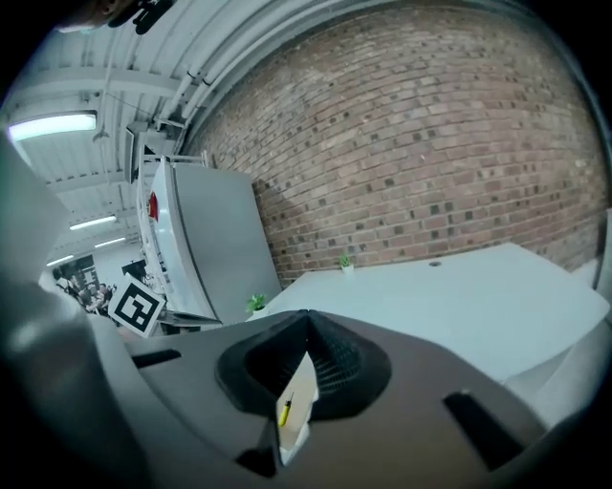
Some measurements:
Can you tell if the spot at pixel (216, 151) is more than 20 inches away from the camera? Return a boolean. True
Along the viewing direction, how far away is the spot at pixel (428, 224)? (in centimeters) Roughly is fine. 57 centimeters
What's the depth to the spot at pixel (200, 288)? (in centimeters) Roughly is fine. 53 centimeters
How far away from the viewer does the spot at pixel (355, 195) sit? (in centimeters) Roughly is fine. 70 centimeters
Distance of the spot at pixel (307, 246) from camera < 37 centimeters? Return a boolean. False
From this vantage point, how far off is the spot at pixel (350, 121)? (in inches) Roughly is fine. 24 inches
